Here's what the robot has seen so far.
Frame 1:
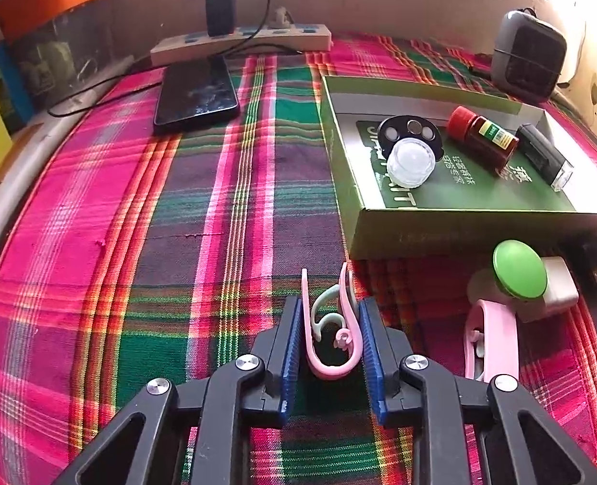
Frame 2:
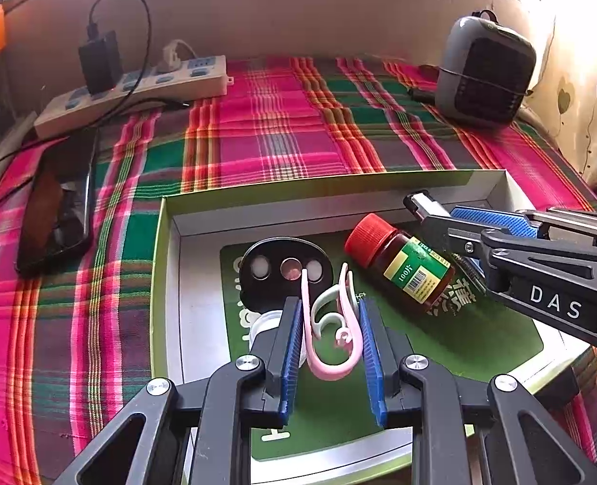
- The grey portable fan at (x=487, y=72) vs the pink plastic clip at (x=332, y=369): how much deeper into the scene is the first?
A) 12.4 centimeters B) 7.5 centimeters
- A)
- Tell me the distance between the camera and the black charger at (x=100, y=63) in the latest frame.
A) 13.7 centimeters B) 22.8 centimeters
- B)
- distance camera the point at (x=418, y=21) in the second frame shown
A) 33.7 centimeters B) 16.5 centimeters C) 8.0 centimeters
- A)
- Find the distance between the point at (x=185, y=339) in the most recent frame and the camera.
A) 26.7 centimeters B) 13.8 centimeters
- B)
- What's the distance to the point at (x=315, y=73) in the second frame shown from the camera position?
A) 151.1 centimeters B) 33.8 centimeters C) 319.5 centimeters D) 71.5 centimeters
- B)
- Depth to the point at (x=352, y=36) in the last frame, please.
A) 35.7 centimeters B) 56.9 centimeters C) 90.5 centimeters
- A)
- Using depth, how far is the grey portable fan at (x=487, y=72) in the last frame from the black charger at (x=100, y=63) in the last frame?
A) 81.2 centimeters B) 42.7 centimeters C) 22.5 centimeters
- B)
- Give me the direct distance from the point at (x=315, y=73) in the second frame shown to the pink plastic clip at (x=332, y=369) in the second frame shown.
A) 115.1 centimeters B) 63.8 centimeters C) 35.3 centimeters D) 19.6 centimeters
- C)
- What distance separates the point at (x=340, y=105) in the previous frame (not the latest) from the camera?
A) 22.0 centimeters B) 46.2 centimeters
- A)
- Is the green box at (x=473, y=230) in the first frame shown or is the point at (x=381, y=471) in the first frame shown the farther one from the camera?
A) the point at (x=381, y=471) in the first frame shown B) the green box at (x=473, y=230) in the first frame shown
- B)
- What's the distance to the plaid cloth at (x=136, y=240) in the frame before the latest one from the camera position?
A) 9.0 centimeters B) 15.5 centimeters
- B)
